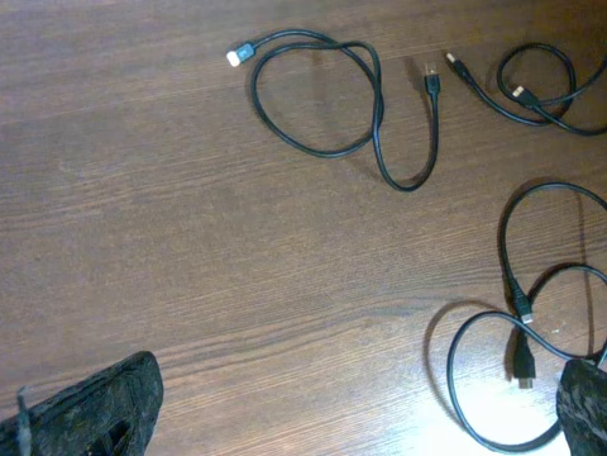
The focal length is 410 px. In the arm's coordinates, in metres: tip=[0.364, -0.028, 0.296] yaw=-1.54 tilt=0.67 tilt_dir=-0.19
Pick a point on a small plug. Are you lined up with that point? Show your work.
Small plug: pixel (522, 355)
Going straight down, the gripper lands at: (309, 335)
Error right in the image ≈ 0.218 m
Error up in the image ≈ -0.020 m
Image right, in the arm's axes = (cos(yaw), sin(yaw)) = (cos(-1.54), sin(-1.54)) = (0.031, -1.000)
Image up, in the arm's axes = (-sin(yaw), cos(yaw)) = (1.000, 0.031)
Move = error right · image right + error up · image up = 0.218 · (0.031, -1.000) + (-0.020) · (1.000, 0.031) = (-0.013, -0.219) m
Target = tip + move = (0.364, -0.028) + (-0.013, -0.219) = (0.351, -0.247) m
Length of the move = √((-0.013)² + (-0.219)²) = 0.219 m
Lined up (within 0.02 m)? 0.219 ≥ 0.02, so no
